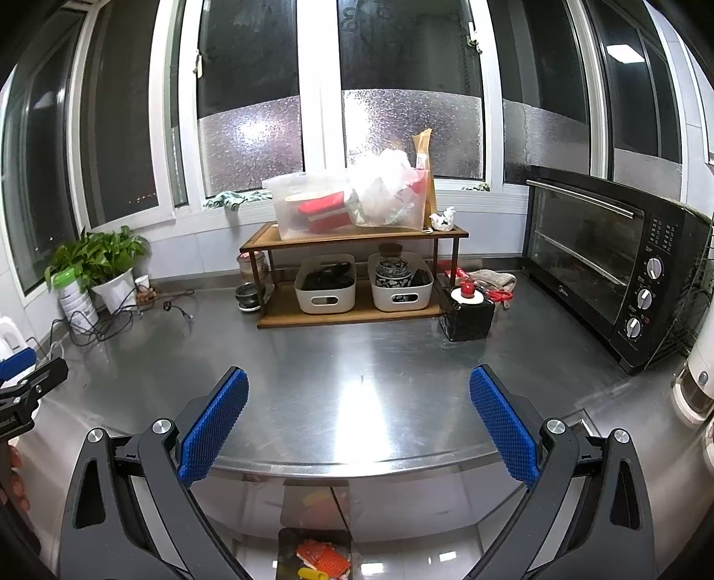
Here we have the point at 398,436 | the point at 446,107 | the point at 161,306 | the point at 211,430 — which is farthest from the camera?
the point at 161,306

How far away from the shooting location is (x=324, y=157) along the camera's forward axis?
2.256 ft

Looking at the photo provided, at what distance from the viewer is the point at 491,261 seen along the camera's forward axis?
798mm

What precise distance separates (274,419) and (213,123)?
2.589 ft

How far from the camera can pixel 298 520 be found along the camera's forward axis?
1.531 feet

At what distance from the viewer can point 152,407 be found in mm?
371

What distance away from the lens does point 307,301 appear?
1.985 feet

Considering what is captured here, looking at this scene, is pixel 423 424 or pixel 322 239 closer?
pixel 423 424

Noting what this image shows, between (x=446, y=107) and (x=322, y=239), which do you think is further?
(x=446, y=107)

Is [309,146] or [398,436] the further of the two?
[309,146]

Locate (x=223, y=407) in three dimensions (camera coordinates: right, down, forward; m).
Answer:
(-0.049, 0.042, 0.086)

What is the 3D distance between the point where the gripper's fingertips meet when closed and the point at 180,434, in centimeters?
8.6

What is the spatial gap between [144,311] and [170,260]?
0.626ft

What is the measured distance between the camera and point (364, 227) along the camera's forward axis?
537mm

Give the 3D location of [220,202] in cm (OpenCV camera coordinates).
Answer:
(-39.6, -26.4, 69.9)

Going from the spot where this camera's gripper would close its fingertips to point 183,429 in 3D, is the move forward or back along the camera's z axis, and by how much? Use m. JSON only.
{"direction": "back", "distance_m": 0.063}

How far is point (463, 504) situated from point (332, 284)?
0.646 metres

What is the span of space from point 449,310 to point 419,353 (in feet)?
0.345

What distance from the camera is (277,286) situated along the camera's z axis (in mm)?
754

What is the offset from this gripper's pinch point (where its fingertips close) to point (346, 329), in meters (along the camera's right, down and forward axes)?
(-0.022, 0.040, 0.455)

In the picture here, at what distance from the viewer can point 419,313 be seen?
0.605 metres

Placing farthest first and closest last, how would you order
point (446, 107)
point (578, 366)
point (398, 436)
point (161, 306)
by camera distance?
point (161, 306) → point (446, 107) → point (578, 366) → point (398, 436)

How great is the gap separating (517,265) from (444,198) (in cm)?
34.7

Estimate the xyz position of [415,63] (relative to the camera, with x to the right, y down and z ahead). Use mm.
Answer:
(168, -650, 559)

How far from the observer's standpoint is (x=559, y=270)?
1.983ft

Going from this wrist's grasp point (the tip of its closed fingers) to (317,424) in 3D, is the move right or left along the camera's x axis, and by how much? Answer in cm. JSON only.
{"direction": "left", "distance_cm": 5.8}

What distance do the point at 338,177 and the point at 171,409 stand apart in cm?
54.0
